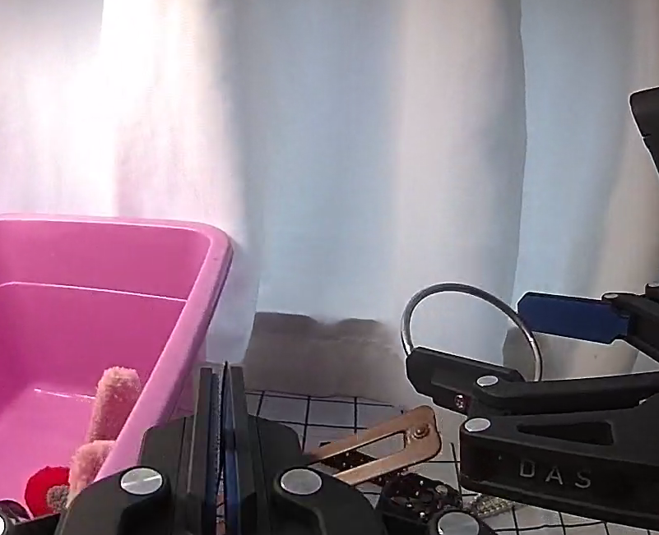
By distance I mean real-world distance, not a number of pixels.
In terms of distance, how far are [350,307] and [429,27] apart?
10.15 inches

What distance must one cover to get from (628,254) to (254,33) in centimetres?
32.5

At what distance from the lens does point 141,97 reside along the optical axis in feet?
1.12

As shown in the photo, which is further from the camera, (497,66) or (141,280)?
(141,280)

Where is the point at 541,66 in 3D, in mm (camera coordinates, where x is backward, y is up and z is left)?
(-374, 162, -186)

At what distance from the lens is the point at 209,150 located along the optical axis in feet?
1.15

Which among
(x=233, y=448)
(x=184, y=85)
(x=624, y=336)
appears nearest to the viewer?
(x=233, y=448)

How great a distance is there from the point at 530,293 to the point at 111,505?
215 mm

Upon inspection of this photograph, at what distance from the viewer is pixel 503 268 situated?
364 millimetres

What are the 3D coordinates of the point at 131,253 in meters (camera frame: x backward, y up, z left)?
(-0.397, 0.011, 0.164)

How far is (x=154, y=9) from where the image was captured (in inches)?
11.80

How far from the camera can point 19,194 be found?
1.319 feet

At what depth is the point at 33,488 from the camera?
1.023 feet

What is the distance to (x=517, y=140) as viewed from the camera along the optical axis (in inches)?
12.68

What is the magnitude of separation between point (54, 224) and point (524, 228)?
418 mm

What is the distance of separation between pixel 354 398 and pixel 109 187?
314mm

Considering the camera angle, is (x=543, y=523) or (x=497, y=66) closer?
(x=497, y=66)

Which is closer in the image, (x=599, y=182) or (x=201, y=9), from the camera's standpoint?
(x=201, y=9)

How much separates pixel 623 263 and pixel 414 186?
0.604 ft

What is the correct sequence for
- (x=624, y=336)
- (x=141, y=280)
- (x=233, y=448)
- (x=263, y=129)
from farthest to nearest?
(x=141, y=280)
(x=263, y=129)
(x=624, y=336)
(x=233, y=448)

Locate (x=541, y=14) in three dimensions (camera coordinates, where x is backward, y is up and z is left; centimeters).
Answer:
(-35.4, 20.1, -18.6)

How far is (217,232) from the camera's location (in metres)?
0.38

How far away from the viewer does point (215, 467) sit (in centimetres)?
8.9
